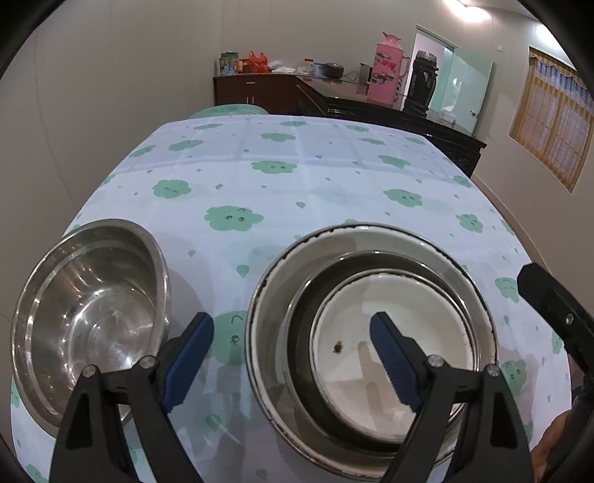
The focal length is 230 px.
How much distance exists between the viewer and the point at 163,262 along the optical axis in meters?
0.126

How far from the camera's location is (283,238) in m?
0.230

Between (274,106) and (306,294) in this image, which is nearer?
(306,294)

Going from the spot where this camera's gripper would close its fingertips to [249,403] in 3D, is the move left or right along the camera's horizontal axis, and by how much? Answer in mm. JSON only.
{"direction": "left", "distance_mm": 28}

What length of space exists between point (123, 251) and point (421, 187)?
423mm

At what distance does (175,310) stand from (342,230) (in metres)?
0.148

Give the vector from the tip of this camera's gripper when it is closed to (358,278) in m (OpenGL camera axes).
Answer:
(0.043, 0.020, -0.006)

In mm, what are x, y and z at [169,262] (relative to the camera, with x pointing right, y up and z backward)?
(-119, -8, -200)

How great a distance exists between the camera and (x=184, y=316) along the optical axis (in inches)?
6.58

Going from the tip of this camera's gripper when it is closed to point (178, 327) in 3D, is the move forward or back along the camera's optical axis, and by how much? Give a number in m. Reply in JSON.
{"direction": "forward", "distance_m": 0.030}

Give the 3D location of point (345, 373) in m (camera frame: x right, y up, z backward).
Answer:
(0.038, -0.083, -0.139)

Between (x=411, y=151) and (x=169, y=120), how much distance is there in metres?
1.292

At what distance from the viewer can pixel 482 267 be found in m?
0.222

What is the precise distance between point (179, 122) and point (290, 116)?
312 mm

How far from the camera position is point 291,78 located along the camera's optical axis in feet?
6.427

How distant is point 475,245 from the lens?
0.247m

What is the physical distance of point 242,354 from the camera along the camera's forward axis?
0.501 ft

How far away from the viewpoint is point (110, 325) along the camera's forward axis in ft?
0.480

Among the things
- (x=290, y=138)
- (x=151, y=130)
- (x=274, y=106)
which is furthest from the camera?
(x=274, y=106)

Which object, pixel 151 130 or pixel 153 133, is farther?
pixel 151 130

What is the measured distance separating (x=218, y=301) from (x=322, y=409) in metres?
0.123

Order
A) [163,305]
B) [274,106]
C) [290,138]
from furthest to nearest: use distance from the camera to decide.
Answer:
[274,106] → [290,138] → [163,305]

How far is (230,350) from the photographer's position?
0.154 metres

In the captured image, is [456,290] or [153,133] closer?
[456,290]

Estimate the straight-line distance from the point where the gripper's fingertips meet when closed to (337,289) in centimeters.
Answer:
3.2

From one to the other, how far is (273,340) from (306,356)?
0.061ft

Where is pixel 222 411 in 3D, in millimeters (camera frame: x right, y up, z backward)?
(-46, -107, -123)
